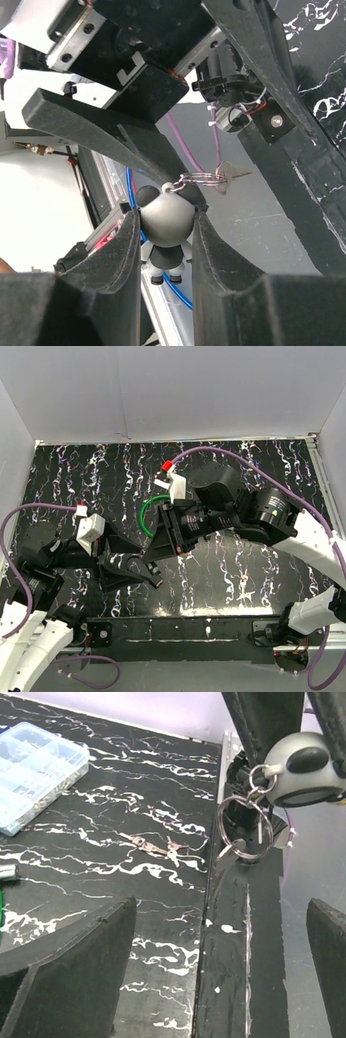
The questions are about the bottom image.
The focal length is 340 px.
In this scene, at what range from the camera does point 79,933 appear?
0.339 ft

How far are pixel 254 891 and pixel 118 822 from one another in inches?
9.81

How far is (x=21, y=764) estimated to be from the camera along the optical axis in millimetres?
581

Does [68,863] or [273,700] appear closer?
[273,700]

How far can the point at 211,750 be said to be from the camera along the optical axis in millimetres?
753

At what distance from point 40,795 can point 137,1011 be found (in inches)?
13.93

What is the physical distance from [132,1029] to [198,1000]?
84mm

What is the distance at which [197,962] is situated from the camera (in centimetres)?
44.9

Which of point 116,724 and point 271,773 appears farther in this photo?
point 116,724

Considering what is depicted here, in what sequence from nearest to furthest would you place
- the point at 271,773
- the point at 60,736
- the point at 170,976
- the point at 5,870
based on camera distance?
the point at 271,773, the point at 170,976, the point at 5,870, the point at 60,736

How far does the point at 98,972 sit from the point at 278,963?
0.40 m

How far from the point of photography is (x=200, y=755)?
2.413ft

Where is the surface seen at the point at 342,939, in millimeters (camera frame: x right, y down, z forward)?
(52, 23, 97)

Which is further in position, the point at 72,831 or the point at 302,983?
the point at 72,831

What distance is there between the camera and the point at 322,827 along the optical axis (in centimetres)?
65.4

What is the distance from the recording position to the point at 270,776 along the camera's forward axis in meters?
0.10

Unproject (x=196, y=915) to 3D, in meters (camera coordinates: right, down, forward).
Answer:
(0.035, 0.073, 0.491)

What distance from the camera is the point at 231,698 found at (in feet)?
0.34

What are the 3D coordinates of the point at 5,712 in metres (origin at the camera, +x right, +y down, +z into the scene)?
(-0.324, -0.298, 0.713)

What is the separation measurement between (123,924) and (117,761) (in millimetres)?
590

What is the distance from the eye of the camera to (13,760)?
58.0cm

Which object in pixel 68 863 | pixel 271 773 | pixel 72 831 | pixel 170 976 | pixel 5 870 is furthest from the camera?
pixel 72 831

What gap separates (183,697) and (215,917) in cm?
51.3
